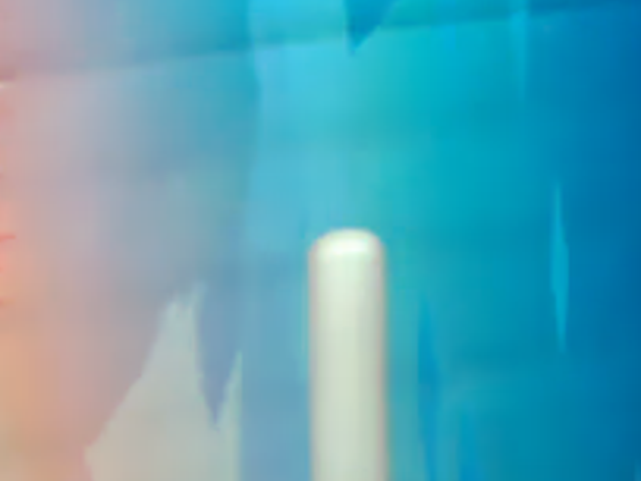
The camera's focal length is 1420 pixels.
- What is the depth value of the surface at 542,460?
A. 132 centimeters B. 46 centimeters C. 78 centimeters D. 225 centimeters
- B.
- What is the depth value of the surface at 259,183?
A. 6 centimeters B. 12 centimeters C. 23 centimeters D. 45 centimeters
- D.
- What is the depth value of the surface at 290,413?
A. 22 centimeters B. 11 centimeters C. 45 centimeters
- C.
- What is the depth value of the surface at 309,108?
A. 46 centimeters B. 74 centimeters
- A.
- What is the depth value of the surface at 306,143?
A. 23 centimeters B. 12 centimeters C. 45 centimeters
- C.
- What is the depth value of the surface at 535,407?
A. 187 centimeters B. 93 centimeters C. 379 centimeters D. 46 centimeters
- D.
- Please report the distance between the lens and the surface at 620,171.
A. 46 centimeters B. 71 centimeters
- A.
